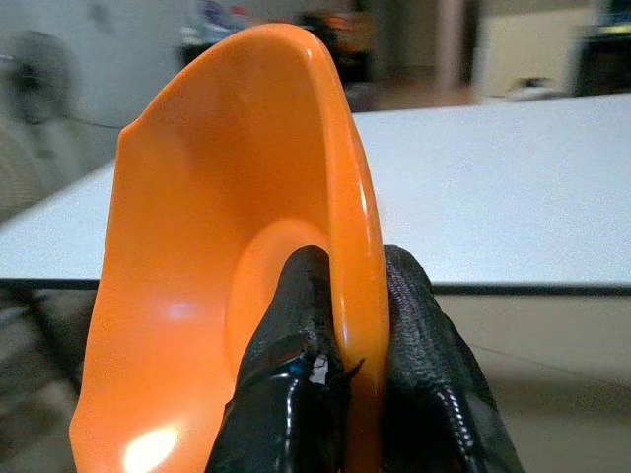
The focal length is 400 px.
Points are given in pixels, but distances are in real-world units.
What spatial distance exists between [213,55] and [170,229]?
0.082 meters

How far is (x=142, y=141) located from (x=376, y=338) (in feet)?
0.447

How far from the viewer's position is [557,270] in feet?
1.138

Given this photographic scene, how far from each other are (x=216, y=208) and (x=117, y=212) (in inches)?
1.75

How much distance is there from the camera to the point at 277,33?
0.094 meters

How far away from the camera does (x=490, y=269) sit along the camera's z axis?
361 mm

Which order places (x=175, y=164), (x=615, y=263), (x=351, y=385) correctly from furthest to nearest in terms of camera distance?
(x=615, y=263) → (x=175, y=164) → (x=351, y=385)

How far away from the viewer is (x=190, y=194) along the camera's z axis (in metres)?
0.171

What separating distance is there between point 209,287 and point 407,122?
738mm

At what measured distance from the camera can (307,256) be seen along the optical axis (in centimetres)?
8.1

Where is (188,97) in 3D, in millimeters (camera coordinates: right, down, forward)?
(-43, -46, 140)

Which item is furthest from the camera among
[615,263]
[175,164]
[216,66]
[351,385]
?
[615,263]

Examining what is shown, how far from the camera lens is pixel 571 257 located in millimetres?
358

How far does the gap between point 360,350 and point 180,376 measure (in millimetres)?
134

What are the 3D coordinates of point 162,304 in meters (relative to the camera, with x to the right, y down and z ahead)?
(-0.068, 0.034, 0.181)

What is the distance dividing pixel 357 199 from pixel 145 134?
4.79 inches

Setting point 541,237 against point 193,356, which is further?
point 541,237

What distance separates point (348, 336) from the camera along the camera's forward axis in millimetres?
61

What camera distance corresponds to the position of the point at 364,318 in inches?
2.43

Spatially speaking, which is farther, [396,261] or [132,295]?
[132,295]

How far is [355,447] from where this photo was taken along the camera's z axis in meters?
0.060

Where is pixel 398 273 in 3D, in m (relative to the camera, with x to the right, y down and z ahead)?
(0.015, 0.008, 0.072)
